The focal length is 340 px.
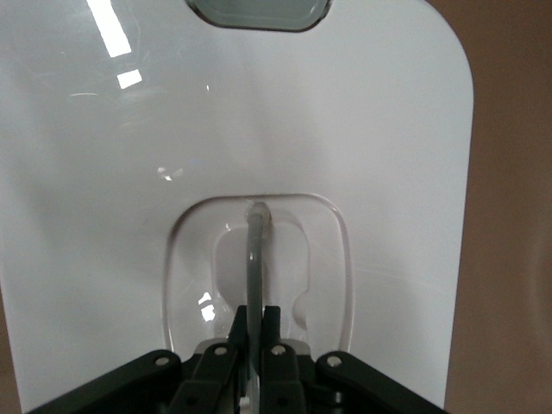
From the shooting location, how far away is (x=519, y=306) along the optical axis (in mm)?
517

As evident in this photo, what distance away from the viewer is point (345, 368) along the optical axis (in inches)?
4.17

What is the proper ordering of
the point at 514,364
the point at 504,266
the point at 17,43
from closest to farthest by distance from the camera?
1. the point at 17,43
2. the point at 504,266
3. the point at 514,364

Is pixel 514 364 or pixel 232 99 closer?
pixel 232 99

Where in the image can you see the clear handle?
[255,258]

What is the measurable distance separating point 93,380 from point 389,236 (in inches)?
5.42

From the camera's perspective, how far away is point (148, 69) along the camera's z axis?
14.1 cm

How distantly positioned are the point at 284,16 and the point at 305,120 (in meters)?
0.045

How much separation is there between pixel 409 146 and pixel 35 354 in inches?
8.17

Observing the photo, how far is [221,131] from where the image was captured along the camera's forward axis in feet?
0.493

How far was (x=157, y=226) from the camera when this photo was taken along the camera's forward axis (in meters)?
0.157

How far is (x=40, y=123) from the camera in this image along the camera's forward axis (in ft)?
0.458

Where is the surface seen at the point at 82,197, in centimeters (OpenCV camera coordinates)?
(-8.9, -0.6, 15.0)

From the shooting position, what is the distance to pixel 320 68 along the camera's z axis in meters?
0.149

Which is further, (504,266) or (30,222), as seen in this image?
(504,266)

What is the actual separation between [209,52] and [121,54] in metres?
0.037

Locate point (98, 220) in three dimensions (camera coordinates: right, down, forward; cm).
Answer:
(-8.3, 0.4, 15.3)

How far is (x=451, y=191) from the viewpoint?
17.0 cm
